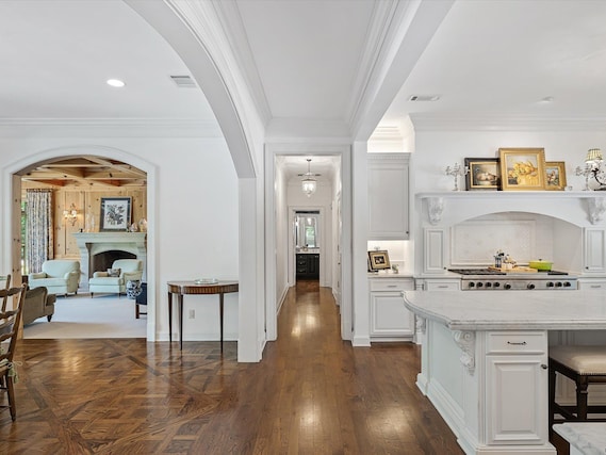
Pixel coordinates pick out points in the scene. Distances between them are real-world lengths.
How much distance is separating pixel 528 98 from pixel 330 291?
6.22 meters

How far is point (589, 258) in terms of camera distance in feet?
15.5

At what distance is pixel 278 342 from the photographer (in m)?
5.02

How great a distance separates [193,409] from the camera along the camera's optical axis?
10.2ft

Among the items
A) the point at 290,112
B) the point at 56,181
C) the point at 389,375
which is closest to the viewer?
the point at 389,375

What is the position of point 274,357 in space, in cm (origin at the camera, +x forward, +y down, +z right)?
(441, 151, -33)

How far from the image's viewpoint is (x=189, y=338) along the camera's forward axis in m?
5.14

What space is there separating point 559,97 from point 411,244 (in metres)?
2.41

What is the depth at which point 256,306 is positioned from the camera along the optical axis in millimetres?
4391

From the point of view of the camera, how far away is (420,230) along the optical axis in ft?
16.3

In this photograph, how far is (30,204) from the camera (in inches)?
416

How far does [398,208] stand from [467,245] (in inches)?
43.8

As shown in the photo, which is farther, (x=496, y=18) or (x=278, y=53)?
(x=278, y=53)

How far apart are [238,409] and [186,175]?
3.19 m

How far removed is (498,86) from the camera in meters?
3.94

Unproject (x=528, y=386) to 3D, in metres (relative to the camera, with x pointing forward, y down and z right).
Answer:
(2.28, 0.97, 1.39)

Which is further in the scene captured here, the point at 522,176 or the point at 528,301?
the point at 522,176

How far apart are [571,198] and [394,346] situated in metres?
2.99

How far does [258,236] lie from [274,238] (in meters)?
0.62

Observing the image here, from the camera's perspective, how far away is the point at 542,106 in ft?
14.8

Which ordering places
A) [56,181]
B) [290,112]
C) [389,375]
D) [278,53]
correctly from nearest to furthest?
[278,53] < [389,375] < [290,112] < [56,181]

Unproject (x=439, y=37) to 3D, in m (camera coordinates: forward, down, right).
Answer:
(2.93, -1.49, 1.07)

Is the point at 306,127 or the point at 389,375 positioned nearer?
the point at 389,375
